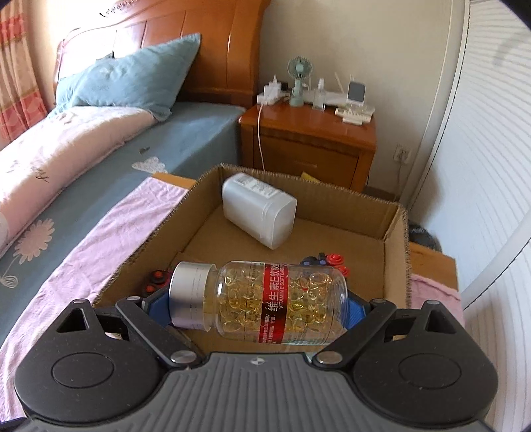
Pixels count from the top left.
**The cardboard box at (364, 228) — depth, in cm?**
The cardboard box at (364, 228) lies at roughly 30.7 centimeters from the camera.

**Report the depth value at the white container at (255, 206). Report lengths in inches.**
The white container at (255, 206) appears at a camera distance of 10.7 inches.

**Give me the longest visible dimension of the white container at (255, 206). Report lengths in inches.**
Measured along its longest side, the white container at (255, 206) is about 3.8 inches.

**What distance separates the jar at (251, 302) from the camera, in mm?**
The jar at (251, 302) lies at roughly 101 millimeters from the camera.

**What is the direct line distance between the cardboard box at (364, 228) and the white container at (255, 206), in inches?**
The estimated distance from the white container at (255, 206) to the cardboard box at (364, 228) is 5.9 inches.

